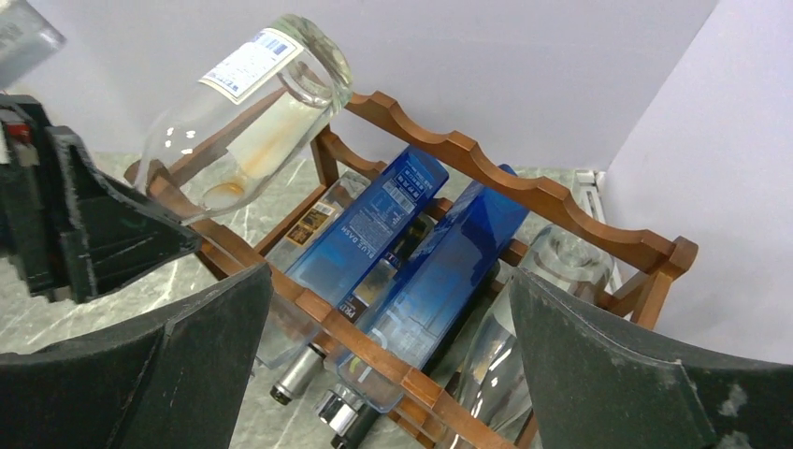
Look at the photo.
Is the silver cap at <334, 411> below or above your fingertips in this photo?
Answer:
below
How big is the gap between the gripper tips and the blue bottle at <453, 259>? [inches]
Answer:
9.8
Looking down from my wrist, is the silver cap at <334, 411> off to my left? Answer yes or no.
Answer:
yes
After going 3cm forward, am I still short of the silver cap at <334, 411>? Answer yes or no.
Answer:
no
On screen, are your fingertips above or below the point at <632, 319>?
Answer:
above
